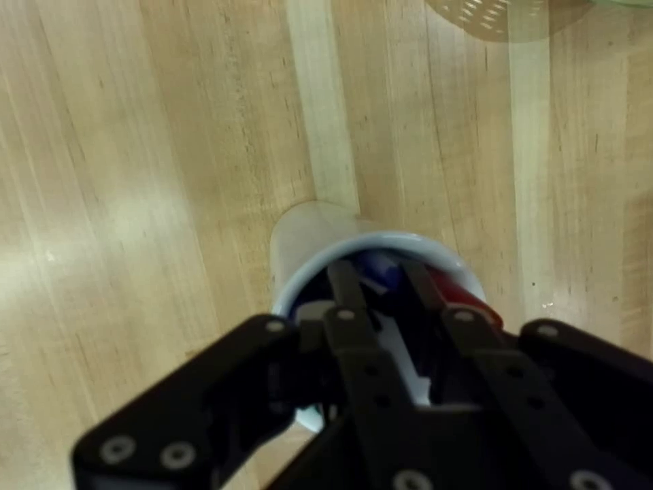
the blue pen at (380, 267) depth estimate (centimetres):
16.6
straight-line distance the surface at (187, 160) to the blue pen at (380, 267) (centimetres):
17.3
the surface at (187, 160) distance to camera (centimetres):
29.4
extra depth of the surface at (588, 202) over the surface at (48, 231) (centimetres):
6.7
